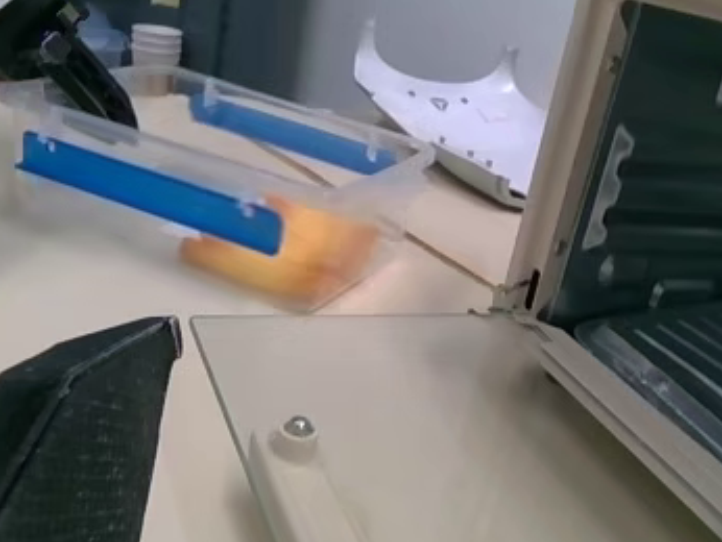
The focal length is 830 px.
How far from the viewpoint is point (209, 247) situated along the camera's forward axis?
17.42 inches

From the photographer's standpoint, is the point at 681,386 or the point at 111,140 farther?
the point at 111,140

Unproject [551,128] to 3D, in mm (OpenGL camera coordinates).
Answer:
(81, 60, -342)

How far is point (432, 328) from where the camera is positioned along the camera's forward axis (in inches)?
15.98

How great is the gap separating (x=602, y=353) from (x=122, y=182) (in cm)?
23.9

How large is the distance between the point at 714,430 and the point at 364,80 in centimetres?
57.5

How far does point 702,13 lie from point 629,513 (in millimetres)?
176

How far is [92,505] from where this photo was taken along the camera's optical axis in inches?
3.08

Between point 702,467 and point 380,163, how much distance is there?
12.41 inches

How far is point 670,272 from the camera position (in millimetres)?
384

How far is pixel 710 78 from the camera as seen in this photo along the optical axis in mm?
342

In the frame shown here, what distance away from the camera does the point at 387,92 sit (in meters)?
0.807

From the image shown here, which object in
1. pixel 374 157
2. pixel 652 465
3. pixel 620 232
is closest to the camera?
pixel 652 465

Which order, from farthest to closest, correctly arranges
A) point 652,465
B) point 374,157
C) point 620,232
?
point 374,157
point 620,232
point 652,465

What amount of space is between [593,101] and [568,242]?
0.062 meters

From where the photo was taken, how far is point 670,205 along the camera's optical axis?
0.367 meters

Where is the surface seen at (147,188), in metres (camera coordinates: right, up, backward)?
(-0.102, 0.040, -0.406)

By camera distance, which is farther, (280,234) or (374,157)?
(374,157)

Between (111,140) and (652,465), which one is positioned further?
(111,140)

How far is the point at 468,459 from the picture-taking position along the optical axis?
0.303 meters

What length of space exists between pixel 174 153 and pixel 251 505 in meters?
0.193

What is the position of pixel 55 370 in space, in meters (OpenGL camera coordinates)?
(-0.028, -0.009, -0.077)

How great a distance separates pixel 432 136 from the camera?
752 millimetres
